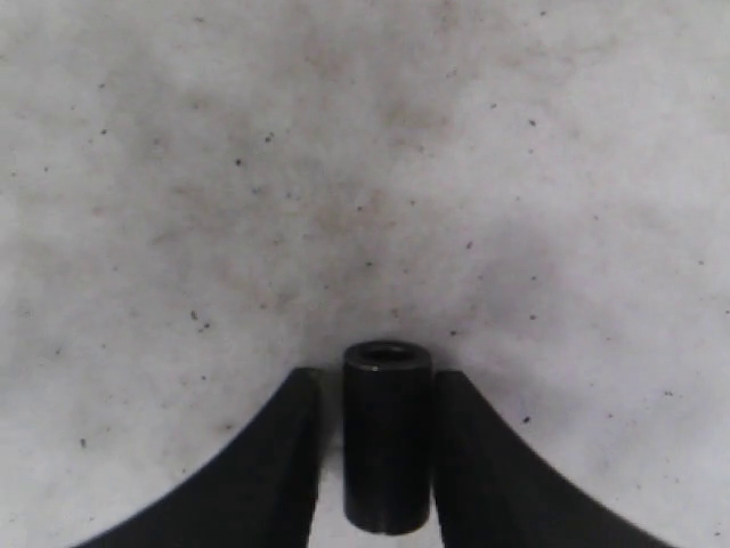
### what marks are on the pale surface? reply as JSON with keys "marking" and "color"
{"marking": "scattered specks", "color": "dark"}

### In three-dimensional space, how far apart are the upright black sleeve at (387, 458) and the point at (365, 137)?
6.1 cm

### What is the depth value of pixel (100, 339)?
11.5 cm

### At what distance from the camera does the point at (365, 137) appear?
11.1 cm

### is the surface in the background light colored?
yes, it's pale

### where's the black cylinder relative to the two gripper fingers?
between them

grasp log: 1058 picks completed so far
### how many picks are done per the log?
1058 picks

